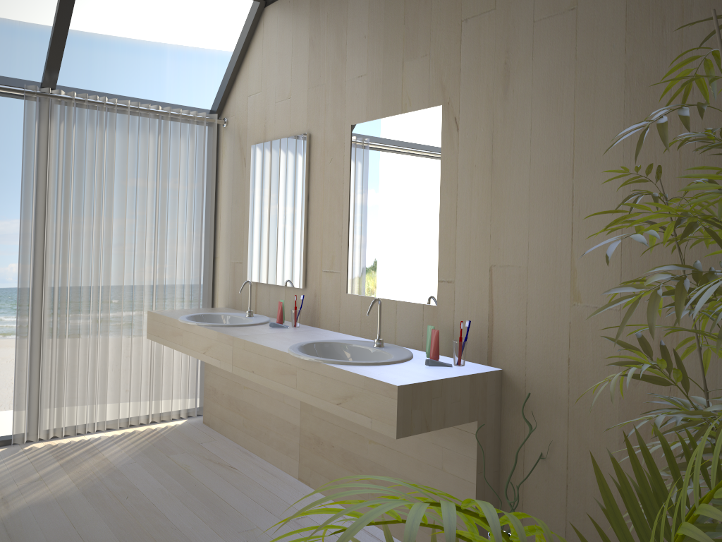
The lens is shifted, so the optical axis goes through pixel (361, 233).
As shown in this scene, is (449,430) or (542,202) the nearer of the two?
(542,202)

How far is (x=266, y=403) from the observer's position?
3534mm

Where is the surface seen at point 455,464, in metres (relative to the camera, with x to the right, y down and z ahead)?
(0.36, 0.88, 2.38)

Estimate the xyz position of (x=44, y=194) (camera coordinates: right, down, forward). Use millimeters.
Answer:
(-1857, -229, 3658)

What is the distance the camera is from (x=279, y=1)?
383 centimetres

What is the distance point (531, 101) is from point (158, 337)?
264 centimetres

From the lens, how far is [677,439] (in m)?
1.86

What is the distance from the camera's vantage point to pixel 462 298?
2558mm

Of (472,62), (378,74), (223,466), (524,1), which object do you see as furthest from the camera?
(223,466)

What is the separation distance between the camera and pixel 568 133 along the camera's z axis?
219 centimetres

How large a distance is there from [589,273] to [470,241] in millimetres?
546

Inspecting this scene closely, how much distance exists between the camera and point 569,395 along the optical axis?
7.07 ft

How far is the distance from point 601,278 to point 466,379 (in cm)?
59

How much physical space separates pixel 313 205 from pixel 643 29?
194 cm

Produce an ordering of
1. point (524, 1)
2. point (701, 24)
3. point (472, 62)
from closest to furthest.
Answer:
1. point (701, 24)
2. point (524, 1)
3. point (472, 62)

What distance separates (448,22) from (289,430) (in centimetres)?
219

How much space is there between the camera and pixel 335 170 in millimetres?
3297

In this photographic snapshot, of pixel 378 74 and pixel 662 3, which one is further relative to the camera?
pixel 378 74

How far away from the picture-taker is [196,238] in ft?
14.0

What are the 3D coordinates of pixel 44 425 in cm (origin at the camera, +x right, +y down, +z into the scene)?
(-186, 113, 368)

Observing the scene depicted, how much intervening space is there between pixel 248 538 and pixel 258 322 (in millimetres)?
1149

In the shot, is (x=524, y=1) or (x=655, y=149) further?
(x=524, y=1)

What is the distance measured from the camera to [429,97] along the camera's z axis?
275 cm
